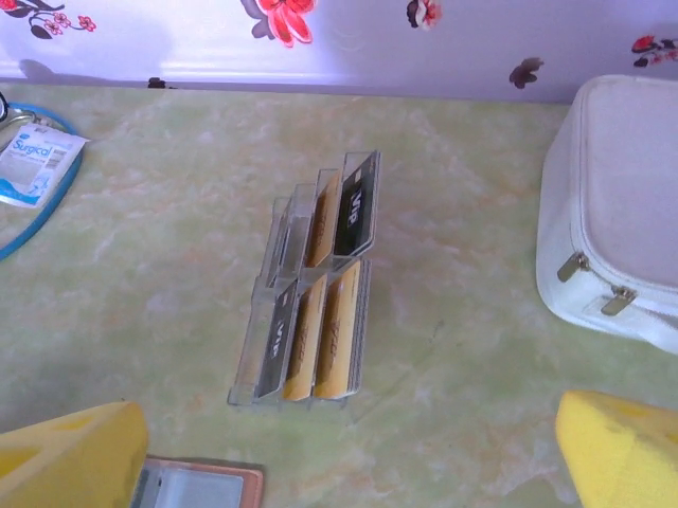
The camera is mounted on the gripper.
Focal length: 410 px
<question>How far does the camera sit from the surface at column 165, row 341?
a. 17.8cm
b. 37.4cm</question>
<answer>b</answer>
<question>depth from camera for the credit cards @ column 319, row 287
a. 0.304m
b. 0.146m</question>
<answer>a</answer>
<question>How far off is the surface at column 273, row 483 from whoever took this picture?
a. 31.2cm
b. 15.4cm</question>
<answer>a</answer>
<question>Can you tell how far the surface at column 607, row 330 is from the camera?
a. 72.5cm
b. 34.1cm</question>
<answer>b</answer>
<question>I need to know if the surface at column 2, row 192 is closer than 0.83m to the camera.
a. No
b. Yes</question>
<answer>b</answer>
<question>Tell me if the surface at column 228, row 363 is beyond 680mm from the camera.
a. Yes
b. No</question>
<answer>b</answer>
